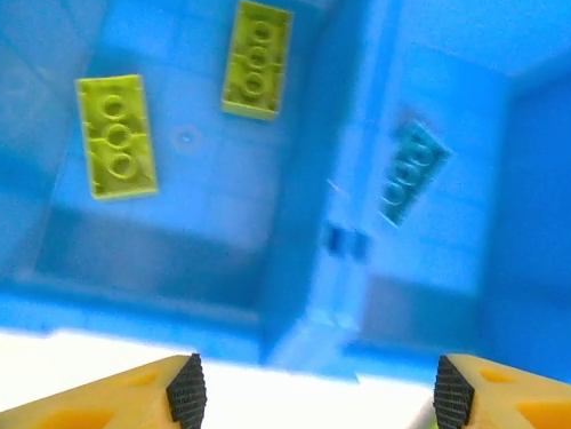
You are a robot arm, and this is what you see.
Along the horizontal axis, is the lime green lego seen at (117, 133) left of the end effector? yep
Horizontally, relative to the blue tray seen at (524, 47), is the lime green lego seen at (117, 133) left or right in the picture? left
Is the blue tray seen at (524, 47) down or up from the lime green lego seen at (117, 133), going by the image? up
